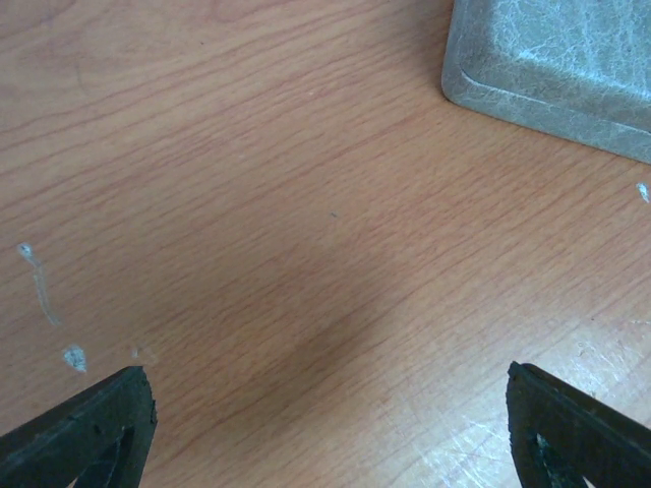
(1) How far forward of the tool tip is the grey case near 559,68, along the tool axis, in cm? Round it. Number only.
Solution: 5
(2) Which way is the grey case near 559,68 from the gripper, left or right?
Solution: right
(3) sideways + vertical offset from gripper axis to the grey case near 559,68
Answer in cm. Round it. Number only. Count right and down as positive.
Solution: [7, -7]
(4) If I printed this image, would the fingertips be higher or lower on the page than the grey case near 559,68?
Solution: lower
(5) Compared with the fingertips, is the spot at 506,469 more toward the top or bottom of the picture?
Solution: bottom
